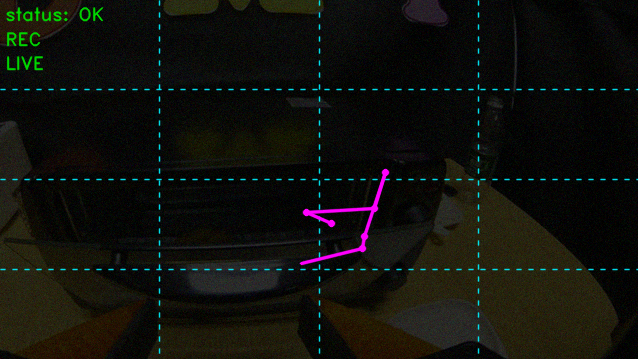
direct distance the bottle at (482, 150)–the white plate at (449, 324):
31.3 cm
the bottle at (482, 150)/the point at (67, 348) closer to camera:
The point at (67, 348)
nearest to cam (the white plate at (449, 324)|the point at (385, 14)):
The white plate at (449, 324)
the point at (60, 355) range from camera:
6.0 cm
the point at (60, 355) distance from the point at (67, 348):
0.5 cm
